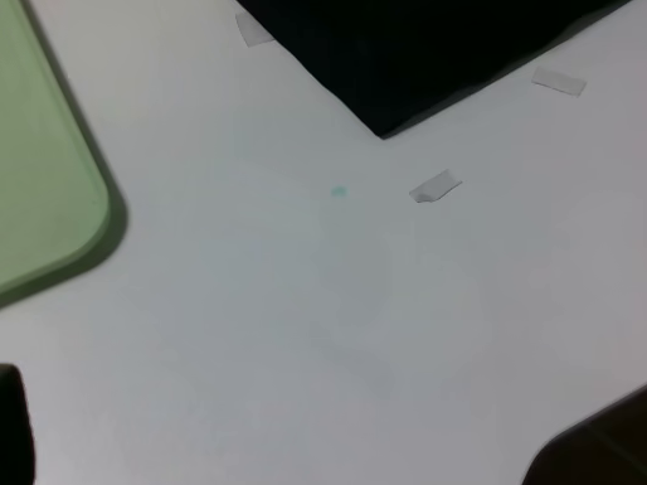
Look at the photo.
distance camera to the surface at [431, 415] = 14.3 inches.
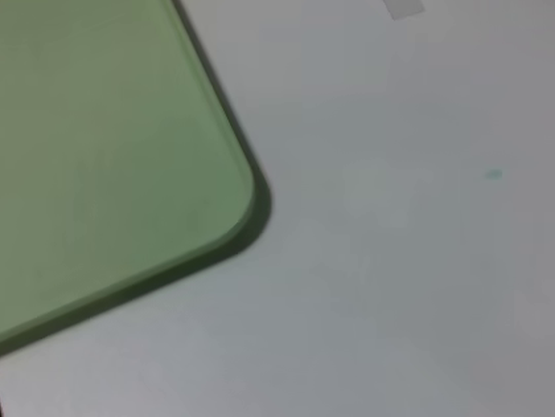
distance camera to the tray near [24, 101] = 19.2 inches.
